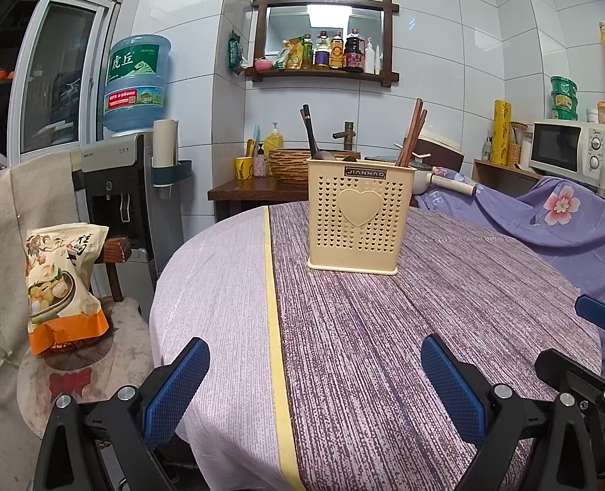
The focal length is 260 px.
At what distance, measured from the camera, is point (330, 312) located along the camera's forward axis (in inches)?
11.25

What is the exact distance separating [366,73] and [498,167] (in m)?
0.807

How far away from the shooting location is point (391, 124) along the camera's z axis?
121.9 cm

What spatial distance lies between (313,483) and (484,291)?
341mm

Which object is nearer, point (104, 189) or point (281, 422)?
point (281, 422)

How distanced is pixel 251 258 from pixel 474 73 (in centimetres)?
158.4

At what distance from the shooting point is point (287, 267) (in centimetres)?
38.4

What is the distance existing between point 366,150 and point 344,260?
1089mm

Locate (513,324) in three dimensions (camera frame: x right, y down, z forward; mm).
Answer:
(265, 96, 240)

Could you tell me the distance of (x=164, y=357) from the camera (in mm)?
209

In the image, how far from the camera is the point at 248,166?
1215 millimetres

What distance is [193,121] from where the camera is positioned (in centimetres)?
92.5

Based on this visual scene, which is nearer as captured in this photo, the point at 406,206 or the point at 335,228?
the point at 406,206

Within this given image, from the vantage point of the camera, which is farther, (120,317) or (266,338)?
(120,317)

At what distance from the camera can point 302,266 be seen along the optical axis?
38.9 centimetres

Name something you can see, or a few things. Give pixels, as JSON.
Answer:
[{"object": "mirror", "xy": [288, 22]}]

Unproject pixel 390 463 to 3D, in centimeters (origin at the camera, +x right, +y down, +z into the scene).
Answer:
(5.6, 14.3, 12.1)

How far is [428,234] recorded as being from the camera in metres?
0.539
